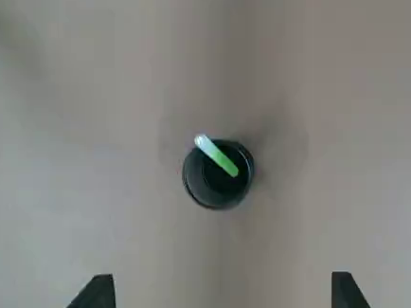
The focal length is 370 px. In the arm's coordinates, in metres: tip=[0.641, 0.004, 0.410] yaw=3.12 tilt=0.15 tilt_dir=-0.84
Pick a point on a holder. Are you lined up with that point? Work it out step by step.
Holder: pixel (218, 175)
Going straight down, the gripper lands at: (269, 180)
Error right in the picture ≈ -0.074 m
Error up in the picture ≈ 0.009 m
Picture right, in the arm's axes = (cos(yaw), sin(yaw)) = (cos(3.12), sin(3.12)) = (-1.000, 0.022)
Picture up, in the arm's axes = (-sin(yaw), cos(yaw)) = (-0.022, -1.000)
Move = error right × picture right + error up × picture up = -0.074 × (-1.000, 0.022) + 0.009 × (-0.022, -1.000) = (0.074, -0.011) m
Target = tip + move = (0.641, 0.004) + (0.074, -0.011) = (0.715, -0.007) m
Distance to move = √(0.074² + (-0.011)²) = 0.075 m
Lined up (within 0.02 m)? 0.075 ≥ 0.02, so no
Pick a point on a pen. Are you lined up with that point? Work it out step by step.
Pen: pixel (215, 156)
Going straight down, the gripper lands at: (269, 180)
Error right in the picture ≈ -0.063 m
Error up in the picture ≈ 0.040 m
Picture right, in the arm's axes = (cos(yaw), sin(yaw)) = (cos(3.12), sin(3.12)) = (-1.000, 0.022)
Picture up, in the arm's axes = (-sin(yaw), cos(yaw)) = (-0.022, -1.000)
Move = error right × picture right + error up × picture up = -0.063 × (-1.000, 0.022) + 0.040 × (-0.022, -1.000) = (0.062, -0.041) m
Target = tip + move = (0.641, 0.004) + (0.062, -0.041) = (0.703, -0.037) m
Distance to move = √(0.062² + (-0.041)²) = 0.074 m
Lined up (within 0.02 m)? 0.074 ≥ 0.02, so no
